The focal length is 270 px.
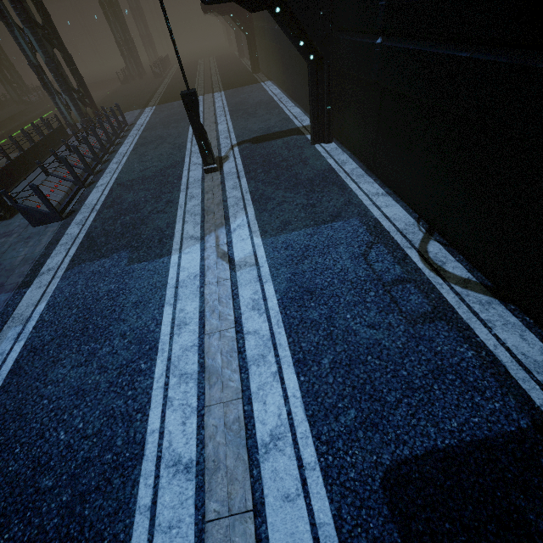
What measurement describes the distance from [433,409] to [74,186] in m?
12.8

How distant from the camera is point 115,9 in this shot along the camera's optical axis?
27.7 meters

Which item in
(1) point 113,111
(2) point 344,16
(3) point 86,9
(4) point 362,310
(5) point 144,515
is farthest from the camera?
(3) point 86,9

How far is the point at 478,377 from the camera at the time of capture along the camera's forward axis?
368 centimetres

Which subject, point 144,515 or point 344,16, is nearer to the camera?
point 144,515

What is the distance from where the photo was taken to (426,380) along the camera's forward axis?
12.3ft

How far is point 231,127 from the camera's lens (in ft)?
43.8

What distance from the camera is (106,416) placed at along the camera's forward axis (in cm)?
407

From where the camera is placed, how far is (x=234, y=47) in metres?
43.5

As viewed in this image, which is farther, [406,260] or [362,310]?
[406,260]

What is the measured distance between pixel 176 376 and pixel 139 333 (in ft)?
4.28

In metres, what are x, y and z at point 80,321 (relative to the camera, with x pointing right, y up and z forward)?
(-3.91, -1.02, 5.55)

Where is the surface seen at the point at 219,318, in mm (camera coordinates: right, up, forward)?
(-968, -874, 5039)

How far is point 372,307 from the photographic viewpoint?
472cm

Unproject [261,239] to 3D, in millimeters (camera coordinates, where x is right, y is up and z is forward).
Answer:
(-236, 770, 6574)

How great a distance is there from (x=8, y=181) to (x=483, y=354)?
57.4ft

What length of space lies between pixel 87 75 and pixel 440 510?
65.7 metres

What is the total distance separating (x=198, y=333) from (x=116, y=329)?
169 cm

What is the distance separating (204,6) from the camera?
64.8ft

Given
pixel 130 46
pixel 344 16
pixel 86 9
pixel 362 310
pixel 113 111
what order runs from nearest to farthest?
pixel 362 310 < pixel 344 16 < pixel 113 111 < pixel 130 46 < pixel 86 9

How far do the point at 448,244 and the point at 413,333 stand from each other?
2.38 meters

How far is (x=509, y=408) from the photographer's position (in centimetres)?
338
